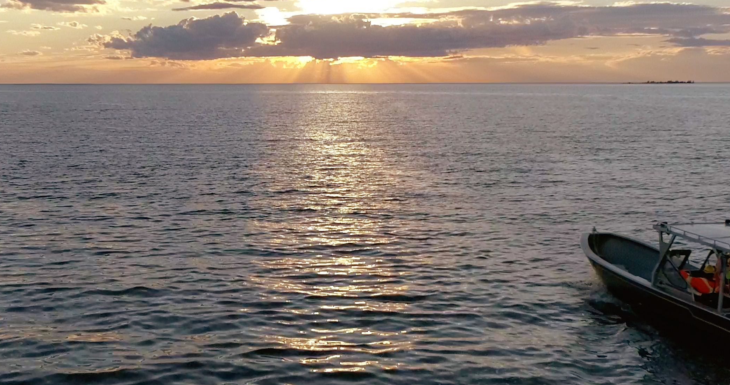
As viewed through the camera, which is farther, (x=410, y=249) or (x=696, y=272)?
(x=410, y=249)

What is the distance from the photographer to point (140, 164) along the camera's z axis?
6529cm

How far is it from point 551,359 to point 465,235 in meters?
16.2

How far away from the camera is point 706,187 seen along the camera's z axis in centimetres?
5195

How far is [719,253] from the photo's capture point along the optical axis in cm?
2220

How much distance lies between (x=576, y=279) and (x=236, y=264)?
555 inches

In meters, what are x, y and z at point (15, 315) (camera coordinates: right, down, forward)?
(-11.45, 4.05, 23.22)

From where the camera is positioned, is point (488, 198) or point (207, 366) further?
point (488, 198)

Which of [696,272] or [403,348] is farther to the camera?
[696,272]

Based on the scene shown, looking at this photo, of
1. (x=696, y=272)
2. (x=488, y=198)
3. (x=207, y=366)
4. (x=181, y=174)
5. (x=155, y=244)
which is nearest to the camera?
(x=207, y=366)

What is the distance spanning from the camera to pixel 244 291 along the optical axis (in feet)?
86.6

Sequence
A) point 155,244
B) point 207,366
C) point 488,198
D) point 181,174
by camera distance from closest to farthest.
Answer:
point 207,366
point 155,244
point 488,198
point 181,174

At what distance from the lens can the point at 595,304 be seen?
85.3 ft

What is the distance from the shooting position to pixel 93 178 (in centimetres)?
5594

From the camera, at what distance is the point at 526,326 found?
2327cm

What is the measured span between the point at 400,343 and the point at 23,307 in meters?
13.0

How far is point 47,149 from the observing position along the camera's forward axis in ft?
255

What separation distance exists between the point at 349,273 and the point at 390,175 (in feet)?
108

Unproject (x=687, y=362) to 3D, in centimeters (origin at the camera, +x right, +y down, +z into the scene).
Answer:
(942, 500, 2084)

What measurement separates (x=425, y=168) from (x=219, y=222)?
100.0ft

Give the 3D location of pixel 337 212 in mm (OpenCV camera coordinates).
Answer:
(-1682, 1254, 43691)

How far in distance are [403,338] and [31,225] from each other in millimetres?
24666

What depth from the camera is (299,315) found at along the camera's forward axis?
23861 millimetres
